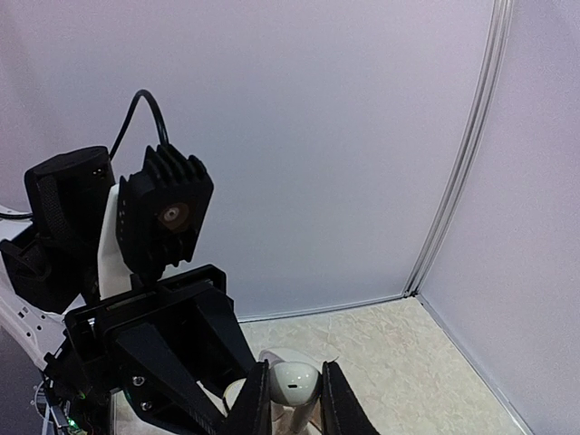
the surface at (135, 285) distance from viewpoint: 0.154 meters
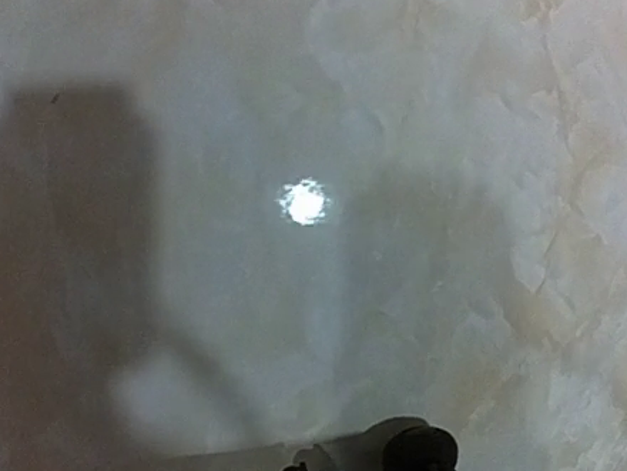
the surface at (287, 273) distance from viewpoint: 0.097 meters
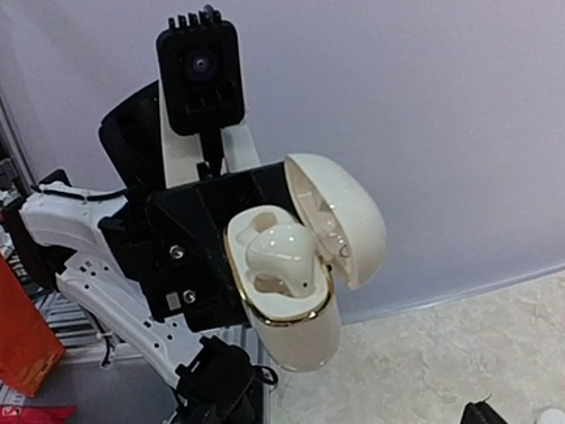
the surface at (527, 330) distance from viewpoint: 0.558 meters
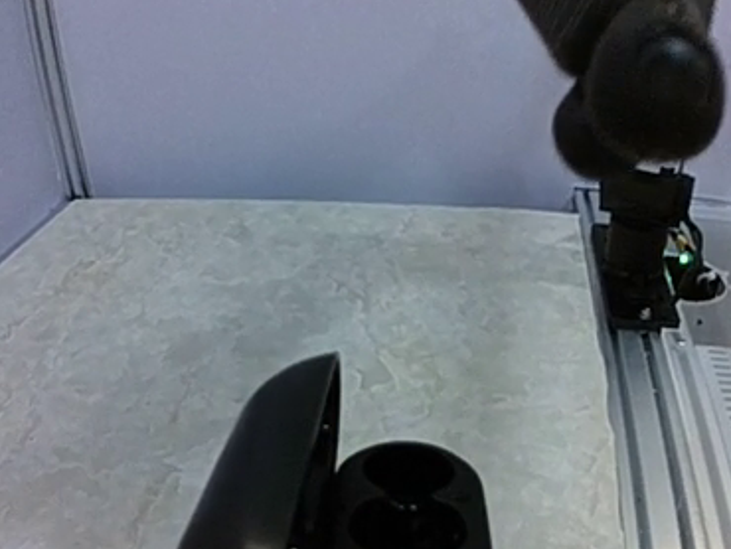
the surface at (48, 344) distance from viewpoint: 0.612 meters
